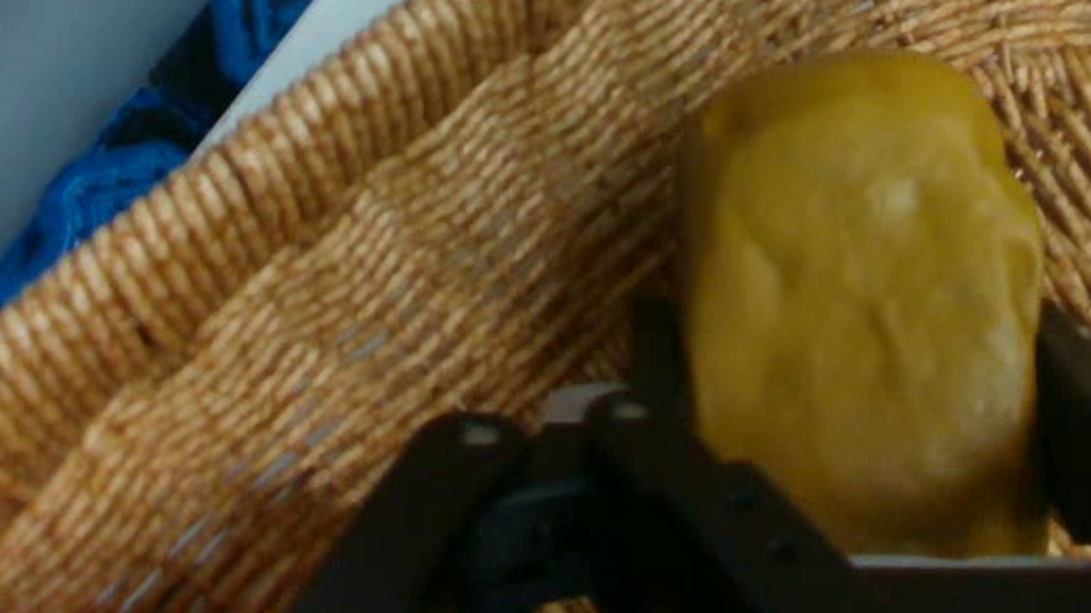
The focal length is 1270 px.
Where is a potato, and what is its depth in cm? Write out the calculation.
Location: (865, 290)
Endpoints: (685, 310), (1042, 302)
Apparent span = √((1042 − 685)² + (310 − 302)²) = 357 px
Real span ≈ 4.3 cm
Distance from the camera = focal length × real span / apparent span = 1270 × 4.3 / 357 = 15.3 cm
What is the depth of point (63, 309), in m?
0.167
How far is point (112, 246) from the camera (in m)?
0.170
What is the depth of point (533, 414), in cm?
21.2
